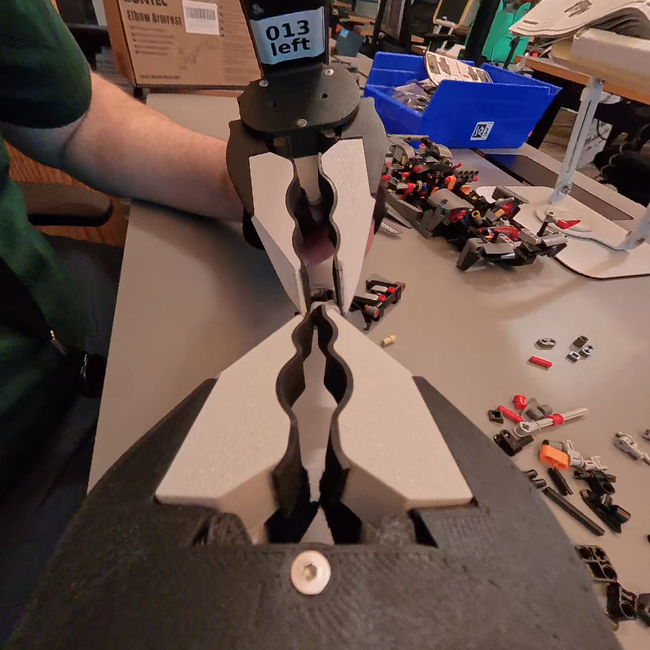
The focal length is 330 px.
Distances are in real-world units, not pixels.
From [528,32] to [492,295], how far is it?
16.60 inches

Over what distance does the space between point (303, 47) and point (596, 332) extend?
1.079 feet

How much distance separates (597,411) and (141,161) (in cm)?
44.6

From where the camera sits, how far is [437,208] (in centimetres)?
37.2

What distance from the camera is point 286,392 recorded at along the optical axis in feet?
0.32

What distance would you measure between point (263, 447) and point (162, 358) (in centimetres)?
17.9

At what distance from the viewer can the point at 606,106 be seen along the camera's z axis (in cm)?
176.7

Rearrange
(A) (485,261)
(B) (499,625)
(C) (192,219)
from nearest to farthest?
1. (B) (499,625)
2. (C) (192,219)
3. (A) (485,261)

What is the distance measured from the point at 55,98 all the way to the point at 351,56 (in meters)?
1.38

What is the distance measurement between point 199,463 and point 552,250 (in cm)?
42.5

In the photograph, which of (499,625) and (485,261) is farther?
(485,261)

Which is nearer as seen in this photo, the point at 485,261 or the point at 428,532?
the point at 428,532

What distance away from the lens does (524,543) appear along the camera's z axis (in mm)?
56

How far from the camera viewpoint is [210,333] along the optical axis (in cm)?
24.4

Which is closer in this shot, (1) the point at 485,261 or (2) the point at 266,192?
(2) the point at 266,192

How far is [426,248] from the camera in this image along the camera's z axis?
1.234ft

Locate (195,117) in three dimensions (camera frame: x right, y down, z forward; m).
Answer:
(-0.225, -0.353, 0.581)

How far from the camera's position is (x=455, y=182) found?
402 mm

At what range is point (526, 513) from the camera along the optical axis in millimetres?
61

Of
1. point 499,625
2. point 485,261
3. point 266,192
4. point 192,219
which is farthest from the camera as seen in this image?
point 485,261

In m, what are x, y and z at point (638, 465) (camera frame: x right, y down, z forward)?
(0.202, 0.092, 0.215)

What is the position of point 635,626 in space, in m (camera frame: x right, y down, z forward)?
(0.145, 0.142, 0.150)

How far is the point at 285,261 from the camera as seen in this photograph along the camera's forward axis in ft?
0.56
